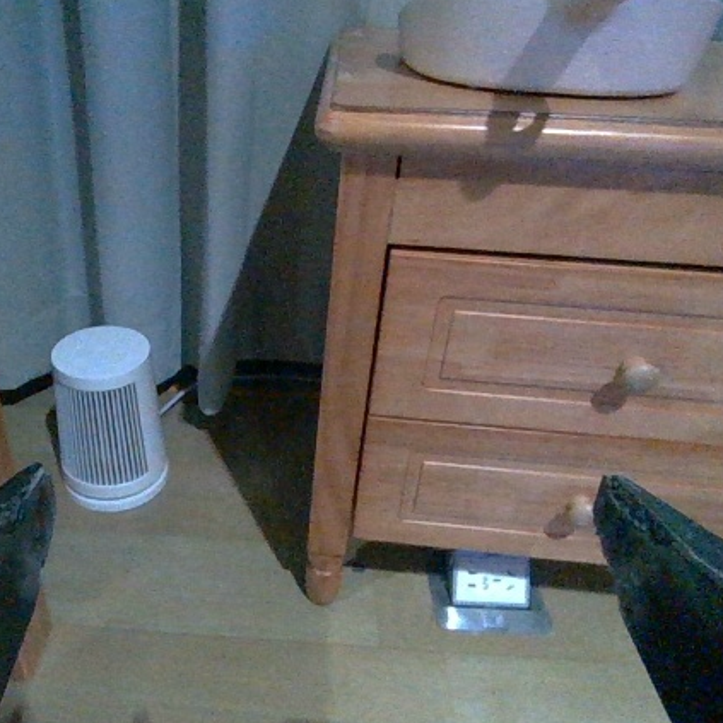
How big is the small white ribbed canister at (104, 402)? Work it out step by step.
Physical size ≈ 22.4 cm
Endpoints: (93, 326), (121, 510)
Size in the image = √((121 - 93)² + (510 - 326)²) = 186 px
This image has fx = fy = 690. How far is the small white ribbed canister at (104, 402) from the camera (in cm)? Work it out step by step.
Distance from the camera = focal length · physical size / size in the image = 690 · 22.4 / 186 = 83.1 cm
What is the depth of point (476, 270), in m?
0.463
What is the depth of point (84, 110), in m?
0.769
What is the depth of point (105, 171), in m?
0.753
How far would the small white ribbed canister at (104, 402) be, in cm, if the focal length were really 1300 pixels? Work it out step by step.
Distance from the camera = focal length · physical size / size in the image = 1300 · 22.4 / 186 = 156.6 cm
